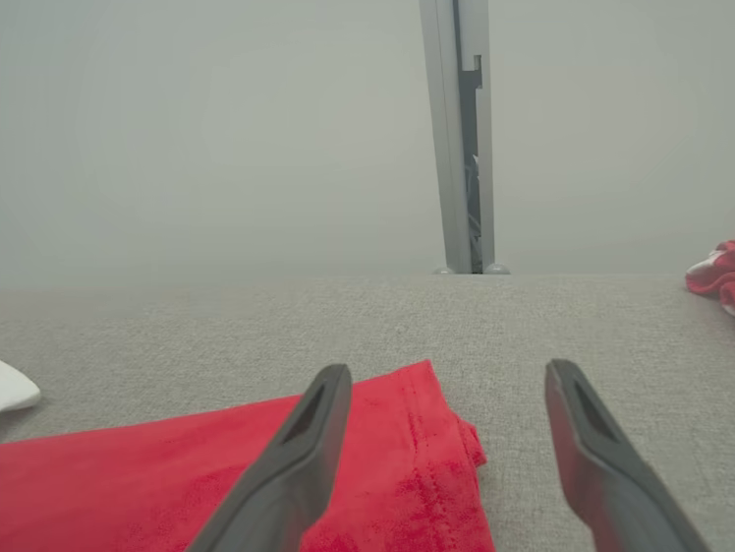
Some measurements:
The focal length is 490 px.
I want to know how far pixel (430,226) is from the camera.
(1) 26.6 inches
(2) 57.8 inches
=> 1
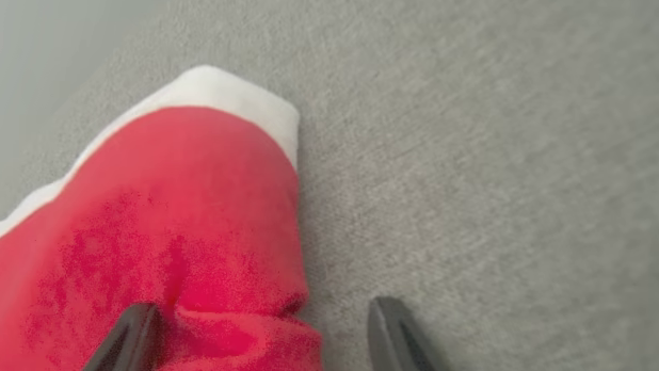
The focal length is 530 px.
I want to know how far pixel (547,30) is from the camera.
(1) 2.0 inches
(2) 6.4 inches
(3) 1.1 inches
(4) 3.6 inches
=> 4
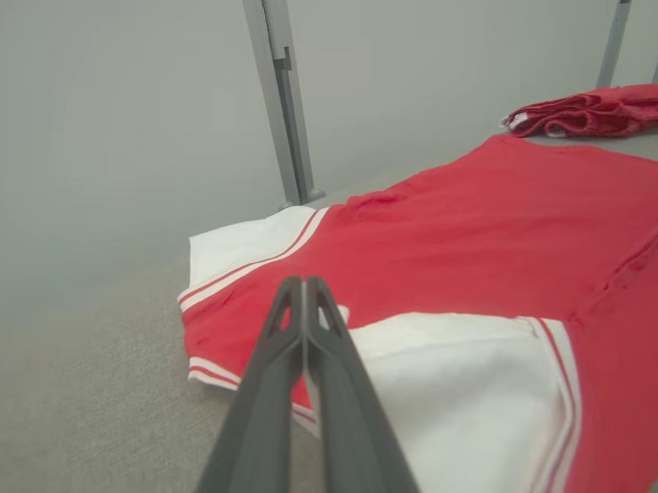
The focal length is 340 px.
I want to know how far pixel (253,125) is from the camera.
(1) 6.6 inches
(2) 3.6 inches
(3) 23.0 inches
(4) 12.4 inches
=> 3
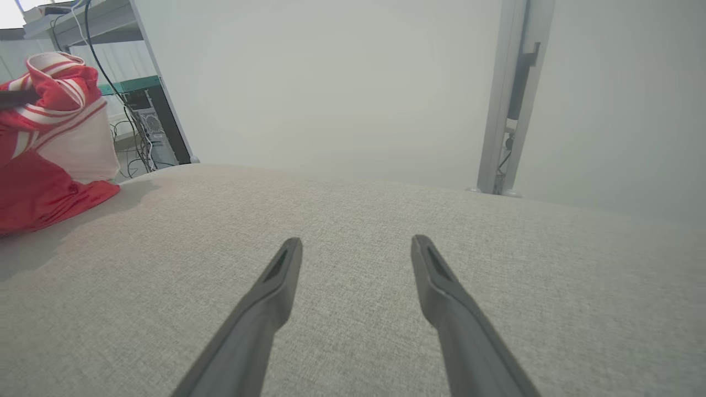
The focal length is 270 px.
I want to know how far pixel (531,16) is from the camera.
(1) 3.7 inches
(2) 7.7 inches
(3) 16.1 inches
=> 3
